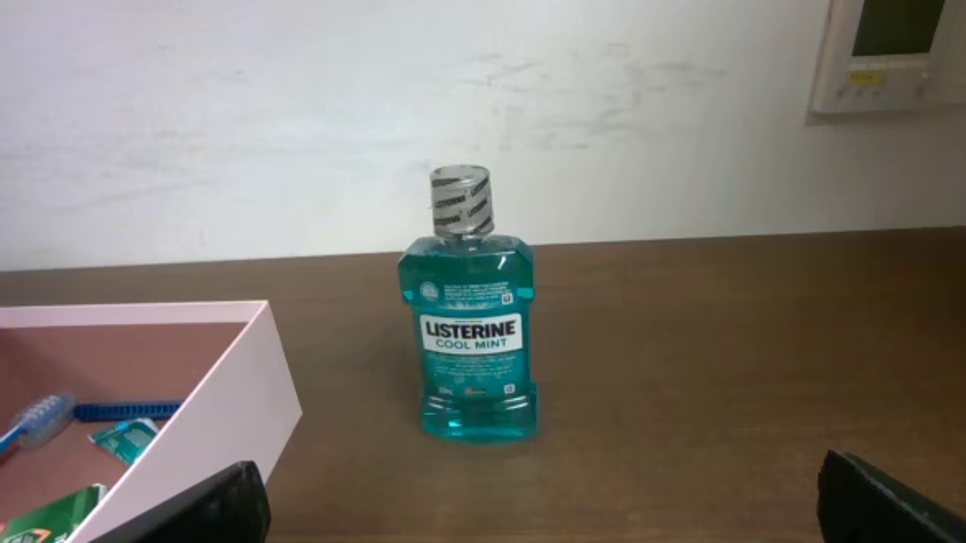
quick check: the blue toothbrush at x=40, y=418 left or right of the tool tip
Left.
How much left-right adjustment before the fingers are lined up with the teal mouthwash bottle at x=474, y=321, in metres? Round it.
Left: 0.03 m.
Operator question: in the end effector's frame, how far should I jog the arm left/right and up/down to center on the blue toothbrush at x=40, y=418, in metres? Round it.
Left: 0.32 m; down: 0.15 m.
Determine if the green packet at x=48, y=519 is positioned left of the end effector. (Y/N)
Y.
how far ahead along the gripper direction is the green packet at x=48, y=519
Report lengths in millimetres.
117 mm.
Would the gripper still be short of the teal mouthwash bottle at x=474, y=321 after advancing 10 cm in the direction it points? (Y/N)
Y.
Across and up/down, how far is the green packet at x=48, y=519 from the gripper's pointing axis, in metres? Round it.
Left: 0.23 m; down: 0.14 m.
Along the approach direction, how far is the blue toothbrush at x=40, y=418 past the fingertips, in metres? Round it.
0.21 m.
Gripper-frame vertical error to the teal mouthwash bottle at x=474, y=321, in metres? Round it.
Down: 0.07 m.
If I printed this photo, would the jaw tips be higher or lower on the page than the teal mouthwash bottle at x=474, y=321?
Lower.
